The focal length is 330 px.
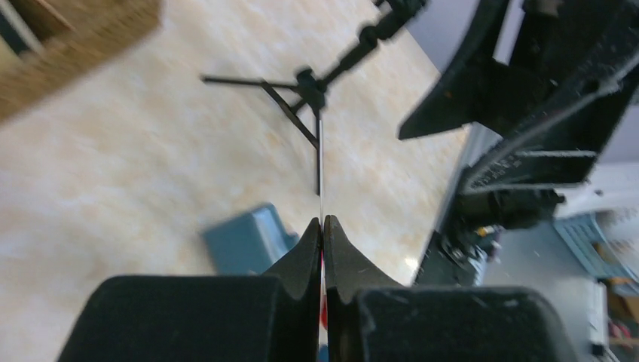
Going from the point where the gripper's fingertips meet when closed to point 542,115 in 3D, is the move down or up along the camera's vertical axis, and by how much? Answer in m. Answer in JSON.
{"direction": "up", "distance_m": 0.055}

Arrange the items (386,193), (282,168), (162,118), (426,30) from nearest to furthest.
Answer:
(162,118), (282,168), (386,193), (426,30)

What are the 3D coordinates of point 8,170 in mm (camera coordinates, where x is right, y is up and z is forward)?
(-240, 8, 244)

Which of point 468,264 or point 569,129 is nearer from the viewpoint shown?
point 569,129

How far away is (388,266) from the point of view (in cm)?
44.3

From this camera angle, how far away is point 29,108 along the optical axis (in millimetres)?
258

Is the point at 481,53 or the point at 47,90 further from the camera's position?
the point at 47,90

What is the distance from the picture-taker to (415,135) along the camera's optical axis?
247 millimetres

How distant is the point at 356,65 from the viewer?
318mm

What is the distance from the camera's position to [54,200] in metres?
0.255

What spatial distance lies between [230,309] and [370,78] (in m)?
0.541

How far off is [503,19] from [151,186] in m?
0.315

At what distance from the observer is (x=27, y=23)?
24.6cm

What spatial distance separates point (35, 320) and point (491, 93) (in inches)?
14.78

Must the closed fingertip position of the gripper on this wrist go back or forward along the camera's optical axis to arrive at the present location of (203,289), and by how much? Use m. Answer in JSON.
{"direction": "back", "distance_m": 0.116}

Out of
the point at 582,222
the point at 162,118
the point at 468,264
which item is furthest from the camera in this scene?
the point at 582,222

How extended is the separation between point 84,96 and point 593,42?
1.233 feet

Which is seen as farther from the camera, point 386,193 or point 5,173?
point 386,193

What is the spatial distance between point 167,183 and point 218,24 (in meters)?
0.211

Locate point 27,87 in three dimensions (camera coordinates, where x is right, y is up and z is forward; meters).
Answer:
(-0.220, 0.069, 0.239)

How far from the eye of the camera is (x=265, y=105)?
1.308 feet

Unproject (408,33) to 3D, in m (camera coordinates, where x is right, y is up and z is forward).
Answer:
(0.167, 0.296, 0.650)

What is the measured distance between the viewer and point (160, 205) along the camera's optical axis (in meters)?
0.298

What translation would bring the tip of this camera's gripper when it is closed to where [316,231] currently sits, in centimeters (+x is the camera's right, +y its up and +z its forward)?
(-0.3, 0.1, -2.7)

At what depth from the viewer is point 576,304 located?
28.72 inches

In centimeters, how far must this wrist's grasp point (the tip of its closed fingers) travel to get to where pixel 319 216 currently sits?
25.0

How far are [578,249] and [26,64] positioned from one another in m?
1.014
